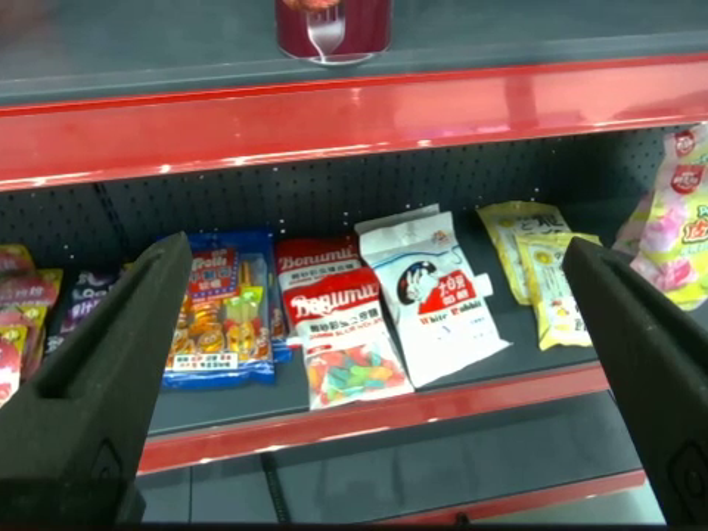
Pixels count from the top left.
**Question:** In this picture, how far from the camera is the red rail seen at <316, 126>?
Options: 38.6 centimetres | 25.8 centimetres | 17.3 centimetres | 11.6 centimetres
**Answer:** 25.8 centimetres

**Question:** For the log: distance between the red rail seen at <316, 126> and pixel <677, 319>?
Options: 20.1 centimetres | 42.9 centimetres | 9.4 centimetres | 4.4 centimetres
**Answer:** 20.1 centimetres

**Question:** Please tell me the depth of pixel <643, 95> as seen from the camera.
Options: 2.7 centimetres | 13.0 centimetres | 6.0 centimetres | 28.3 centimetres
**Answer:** 28.3 centimetres

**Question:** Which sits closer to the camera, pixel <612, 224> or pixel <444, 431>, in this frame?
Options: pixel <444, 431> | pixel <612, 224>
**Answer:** pixel <612, 224>

